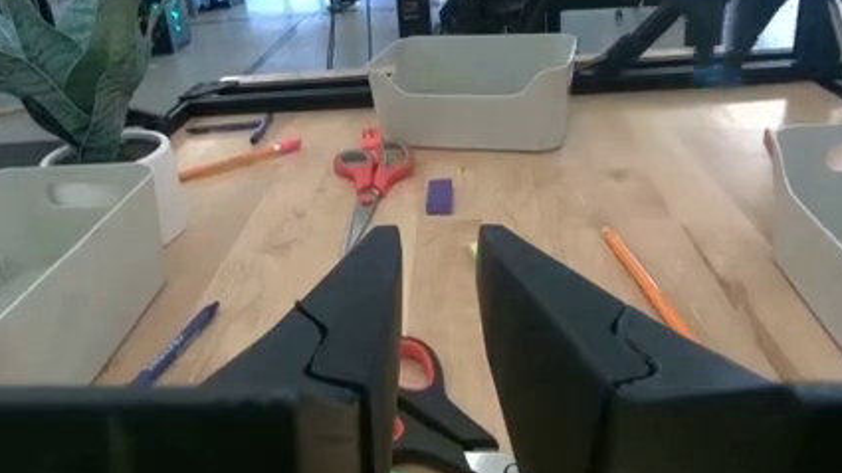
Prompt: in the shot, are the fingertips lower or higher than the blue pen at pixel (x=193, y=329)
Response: The fingertips are higher in the shot.

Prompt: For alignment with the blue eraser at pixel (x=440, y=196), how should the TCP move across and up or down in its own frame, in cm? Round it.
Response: Move 4 cm right and 16 cm down.

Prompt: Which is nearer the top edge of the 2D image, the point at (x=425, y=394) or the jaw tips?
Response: The jaw tips are closer to the top edge than the point at (x=425, y=394).

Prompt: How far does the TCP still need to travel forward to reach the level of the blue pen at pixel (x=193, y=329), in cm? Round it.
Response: About 23 cm along the axis.

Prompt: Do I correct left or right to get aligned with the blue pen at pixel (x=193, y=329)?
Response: Left.

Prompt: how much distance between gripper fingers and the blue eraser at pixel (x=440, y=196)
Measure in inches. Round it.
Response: It measures 16 in.

